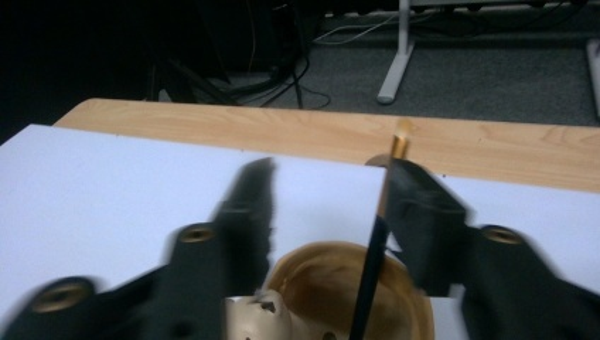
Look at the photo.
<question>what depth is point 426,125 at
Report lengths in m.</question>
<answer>0.341 m</answer>
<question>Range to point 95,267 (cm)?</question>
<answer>27.3 cm</answer>
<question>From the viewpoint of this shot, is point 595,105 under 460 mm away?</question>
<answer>Nope</answer>
